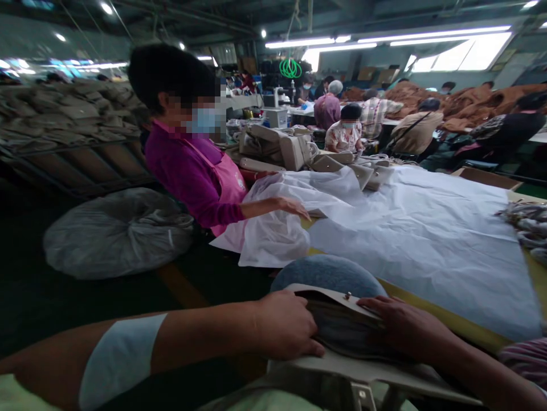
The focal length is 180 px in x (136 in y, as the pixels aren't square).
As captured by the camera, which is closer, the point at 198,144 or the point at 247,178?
the point at 198,144

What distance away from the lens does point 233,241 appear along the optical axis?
0.800 m

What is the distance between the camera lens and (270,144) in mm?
1059

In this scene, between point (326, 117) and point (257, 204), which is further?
point (326, 117)

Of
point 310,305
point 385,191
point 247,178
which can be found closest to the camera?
point 310,305

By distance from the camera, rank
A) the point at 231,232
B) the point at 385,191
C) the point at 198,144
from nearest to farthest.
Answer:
the point at 198,144 → the point at 231,232 → the point at 385,191

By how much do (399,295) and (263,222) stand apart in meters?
0.568

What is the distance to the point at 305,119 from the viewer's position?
3.593m

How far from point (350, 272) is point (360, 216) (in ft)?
1.333

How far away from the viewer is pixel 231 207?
555 mm

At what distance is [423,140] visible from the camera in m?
1.921

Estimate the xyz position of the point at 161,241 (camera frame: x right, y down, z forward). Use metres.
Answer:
(-0.904, 0.389, 1.525)

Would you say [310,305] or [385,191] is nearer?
[310,305]

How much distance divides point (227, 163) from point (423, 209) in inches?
39.51

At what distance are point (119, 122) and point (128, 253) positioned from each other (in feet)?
5.646

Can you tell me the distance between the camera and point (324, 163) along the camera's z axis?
101.5 centimetres

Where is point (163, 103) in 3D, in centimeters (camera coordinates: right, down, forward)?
(-29.0, -36.0, 49.4)

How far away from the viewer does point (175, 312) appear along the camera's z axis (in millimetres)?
217

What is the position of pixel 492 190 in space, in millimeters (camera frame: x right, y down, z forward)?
(1357, -122, 993)

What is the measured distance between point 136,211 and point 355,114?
2.345m

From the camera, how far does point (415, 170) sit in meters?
1.152

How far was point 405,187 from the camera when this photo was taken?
3.382 feet

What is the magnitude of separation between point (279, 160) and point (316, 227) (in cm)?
57.2
